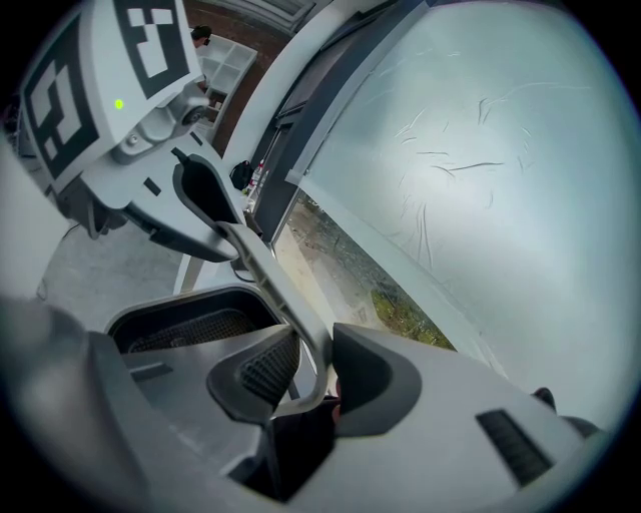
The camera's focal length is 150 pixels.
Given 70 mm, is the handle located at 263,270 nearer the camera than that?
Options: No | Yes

No

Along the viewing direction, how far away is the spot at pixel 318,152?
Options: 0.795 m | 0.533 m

0.533 m

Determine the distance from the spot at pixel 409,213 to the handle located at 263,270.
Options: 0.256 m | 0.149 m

0.256 m

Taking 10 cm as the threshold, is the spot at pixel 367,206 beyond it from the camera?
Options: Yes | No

Yes

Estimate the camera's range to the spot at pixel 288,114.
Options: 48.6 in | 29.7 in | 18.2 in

29.7 in

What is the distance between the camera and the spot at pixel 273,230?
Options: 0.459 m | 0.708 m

0.708 m

